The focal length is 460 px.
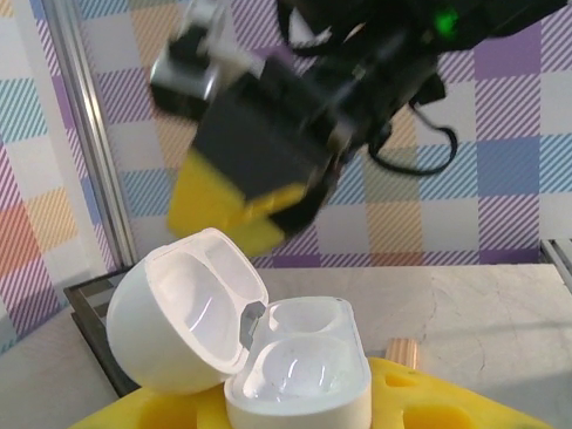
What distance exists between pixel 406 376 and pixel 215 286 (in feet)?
0.119

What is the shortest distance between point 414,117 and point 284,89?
1.687 ft

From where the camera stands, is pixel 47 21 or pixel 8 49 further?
pixel 47 21

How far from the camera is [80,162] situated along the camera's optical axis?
827 millimetres

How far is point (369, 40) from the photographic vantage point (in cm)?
27.2

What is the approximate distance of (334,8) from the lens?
262 mm

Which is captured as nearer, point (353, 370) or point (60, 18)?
point (353, 370)

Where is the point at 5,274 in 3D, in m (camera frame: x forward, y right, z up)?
(0.669, -0.401, -0.086)

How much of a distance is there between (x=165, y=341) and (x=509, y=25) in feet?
0.900

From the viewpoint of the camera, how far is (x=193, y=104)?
0.914 feet

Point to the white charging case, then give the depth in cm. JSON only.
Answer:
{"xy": [292, 390], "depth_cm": 6.2}

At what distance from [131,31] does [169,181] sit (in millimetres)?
259

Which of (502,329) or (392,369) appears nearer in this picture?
(392,369)

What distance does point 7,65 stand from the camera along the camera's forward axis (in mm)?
692

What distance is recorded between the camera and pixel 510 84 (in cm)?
63.9

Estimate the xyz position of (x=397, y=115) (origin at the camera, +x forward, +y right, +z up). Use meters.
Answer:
(0.694, 0.171, 0.151)

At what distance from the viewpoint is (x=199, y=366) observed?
6.4 centimetres

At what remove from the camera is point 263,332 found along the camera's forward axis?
0.248 ft
